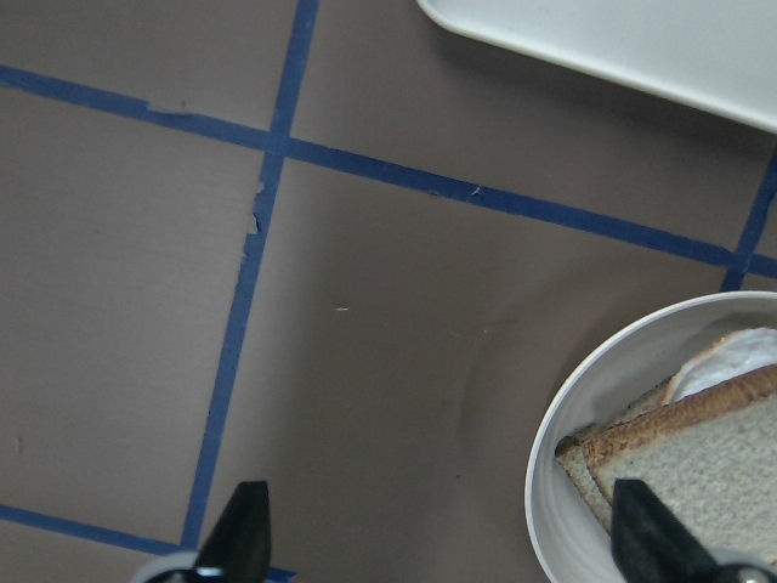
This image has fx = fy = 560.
Operator: which way from the bread located at <702, 448> are the jaws in the image, right or left?
Robot: left
Operator: Robot gripper question: is the plate located at <646, 352> within 7 cm of the fingertips in a straight line? True or false?
Robot: False
Operator: Would the gripper's fingertips be short of the bread located at <702, 448> after a 20 cm push forward? True or false?
Robot: False
Operator: Is the plate located at <646, 352> down or up from the bread located at <702, 448>, going by the image?
Robot: up
